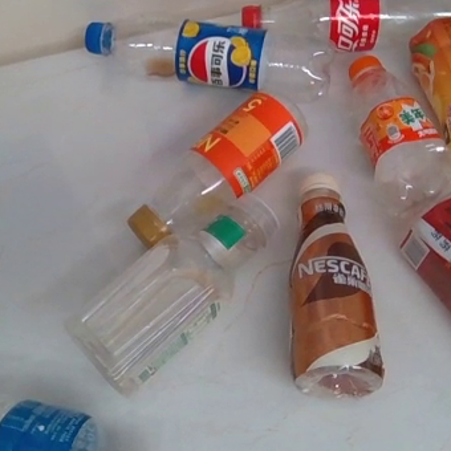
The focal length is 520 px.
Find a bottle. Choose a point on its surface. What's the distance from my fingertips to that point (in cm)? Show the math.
Where the fingertips would meet: at (231, 380), depth ≈ 9.4 cm
Bottle: at (151, 312), depth ≈ 33.8 cm
Ahead = object depth - fingertip depth = 33.8 - 9.4 = 24.4 cm
Right of the fingertips ≈ -4.7 cm
Down from the fingertips ≈ 4.7 cm
Distance = √(ahead² + right² + down²) = √(24.4² + (-4.7)² + 4.7²) = 25.3 cm
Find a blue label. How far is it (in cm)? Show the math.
Location: (216, 55)
Opposite edges: (177, 50), (258, 60)
Apparent size = √((258 - 177)² + (60 - 50)²) = 82 px
Actual size ≈ 7.3 cm
Distance from the camera = focal length · actual size / apparent size = 520 · 7.3 / 82 = 46.3 cm
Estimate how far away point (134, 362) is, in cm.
32.2
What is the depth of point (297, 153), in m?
0.460
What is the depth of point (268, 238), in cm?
38.5
